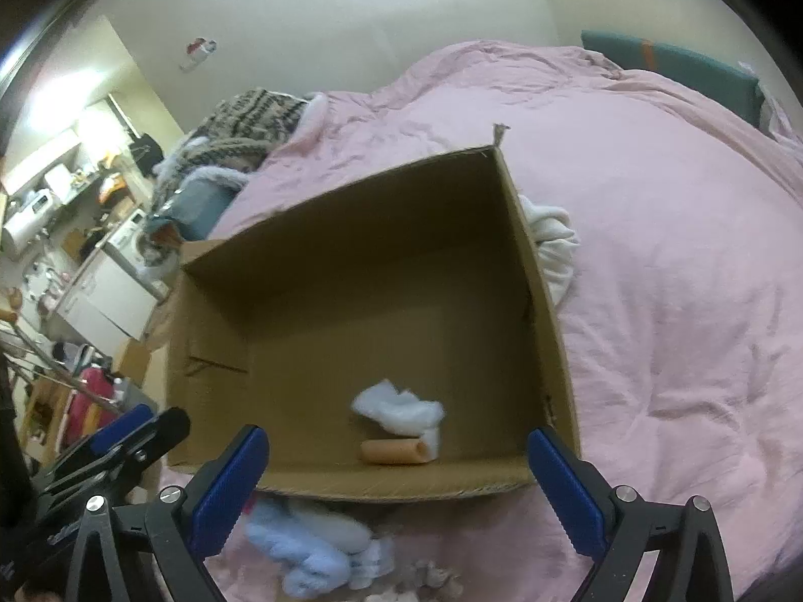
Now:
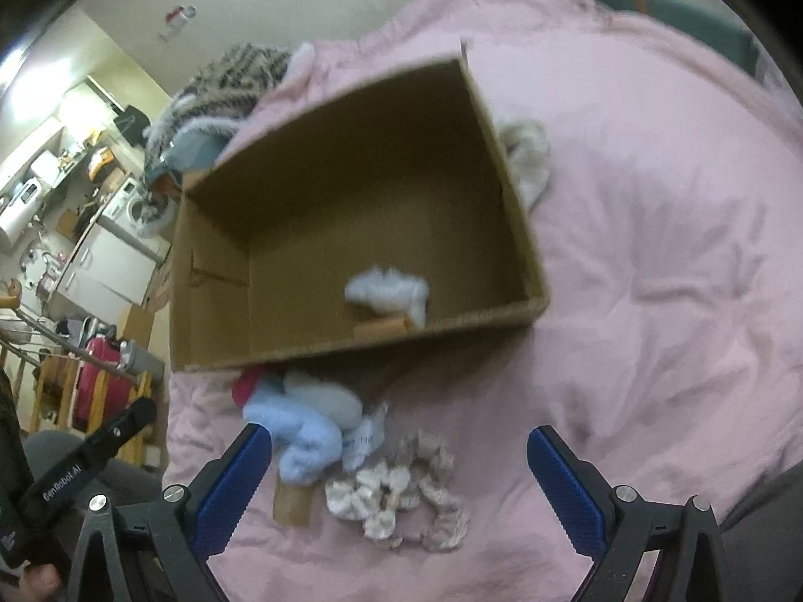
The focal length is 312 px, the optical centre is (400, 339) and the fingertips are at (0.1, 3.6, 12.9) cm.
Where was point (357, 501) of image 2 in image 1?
out of view
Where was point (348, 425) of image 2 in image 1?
[355, 550]
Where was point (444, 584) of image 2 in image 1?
out of view
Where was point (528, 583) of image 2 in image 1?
out of view
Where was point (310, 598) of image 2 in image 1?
out of view
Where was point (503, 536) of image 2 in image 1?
out of view
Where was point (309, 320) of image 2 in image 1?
[313, 426]
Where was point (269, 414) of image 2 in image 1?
[272, 539]
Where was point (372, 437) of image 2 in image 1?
[380, 561]
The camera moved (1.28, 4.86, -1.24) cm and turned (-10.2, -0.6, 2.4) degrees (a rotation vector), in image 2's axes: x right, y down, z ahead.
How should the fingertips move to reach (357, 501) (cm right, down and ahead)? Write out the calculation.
In image 1: out of view, so can't triangulate
Depth by eye ~ 16.6 cm
Right of the camera ~ -2.5 cm
Down from the camera ~ 9.6 cm
From the fingertips = (right, down, depth) - fingertips = (-2.5, 9.6, 16.6) - (0.1, 3.6, 12.9) = (-2.6, 6.0, 3.7) cm
Is that point where the fingertips would close? no
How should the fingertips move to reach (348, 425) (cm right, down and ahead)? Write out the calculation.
In image 1: (355, 550)
Lens distortion: too large to triangulate
Depth by eye ~ 19.9 cm
Right of the camera ~ -3.4 cm
Down from the camera ~ 5.7 cm
From the fingertips = (right, down, depth) - fingertips = (-3.4, 5.7, 19.9) - (0.1, 3.6, 12.9) = (-3.5, 2.1, 7.0) cm
Is that point where the fingertips would close? no
